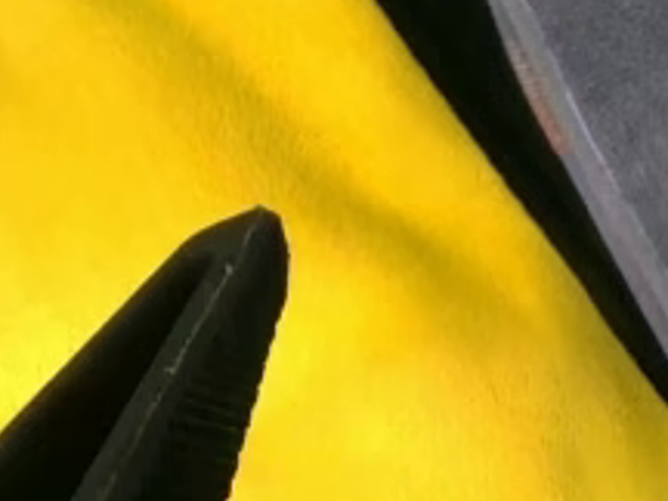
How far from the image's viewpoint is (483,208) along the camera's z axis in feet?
0.819

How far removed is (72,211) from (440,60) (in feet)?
0.321

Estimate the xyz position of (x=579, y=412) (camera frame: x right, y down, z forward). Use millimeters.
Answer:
(60, 40, 238)

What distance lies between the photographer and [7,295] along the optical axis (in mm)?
271

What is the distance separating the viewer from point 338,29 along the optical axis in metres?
0.262

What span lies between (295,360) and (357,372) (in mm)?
16

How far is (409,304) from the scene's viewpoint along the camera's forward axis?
249mm

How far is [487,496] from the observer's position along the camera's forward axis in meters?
0.241

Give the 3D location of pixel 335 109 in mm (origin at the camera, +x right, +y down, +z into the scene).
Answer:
(2, -34, 260)

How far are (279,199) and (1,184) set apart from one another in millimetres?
69

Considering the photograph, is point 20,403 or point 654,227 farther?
point 20,403

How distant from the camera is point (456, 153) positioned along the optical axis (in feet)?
0.830

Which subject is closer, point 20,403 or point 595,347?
point 595,347

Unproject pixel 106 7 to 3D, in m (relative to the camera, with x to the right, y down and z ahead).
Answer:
(-0.053, -0.059, 0.273)

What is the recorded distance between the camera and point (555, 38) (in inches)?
9.25

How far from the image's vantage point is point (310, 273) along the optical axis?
25.5 cm

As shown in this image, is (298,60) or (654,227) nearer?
(654,227)

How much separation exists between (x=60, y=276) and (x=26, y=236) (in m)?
0.013

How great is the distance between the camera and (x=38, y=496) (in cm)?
8.7

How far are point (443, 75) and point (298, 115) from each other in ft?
0.123

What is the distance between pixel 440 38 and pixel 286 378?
9.4cm
